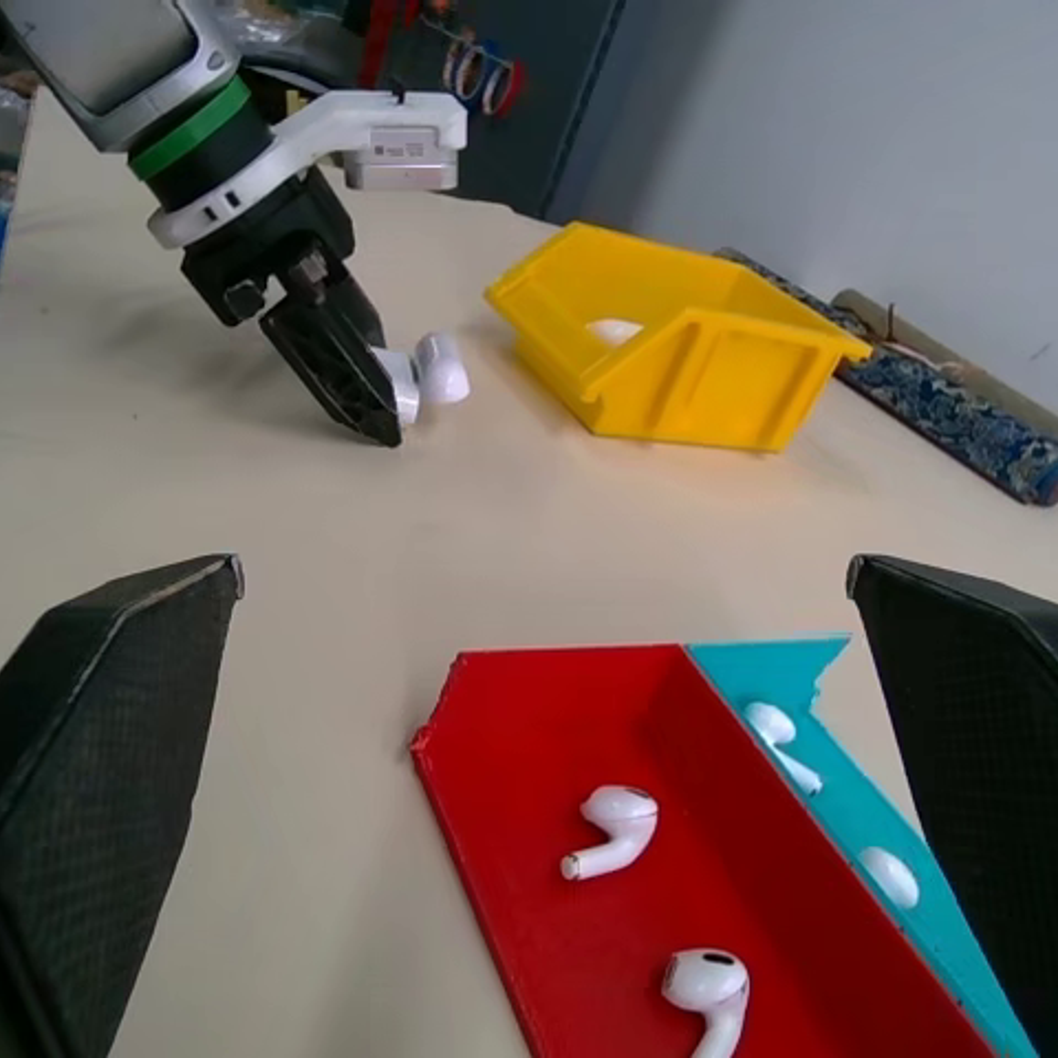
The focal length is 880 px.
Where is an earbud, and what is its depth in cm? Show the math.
Location: (622, 810)
Edge pixels: (598, 873), (628, 788)
Apparent size = √((628 − 598)² + (873 − 788)²) = 90 px
True size ≈ 2.4 cm
Depth = focal length × true size / apparent size = 880 × 2.4 / 90 = 23.5 cm
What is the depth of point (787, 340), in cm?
46.3
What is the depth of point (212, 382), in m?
0.37
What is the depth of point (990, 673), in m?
0.07
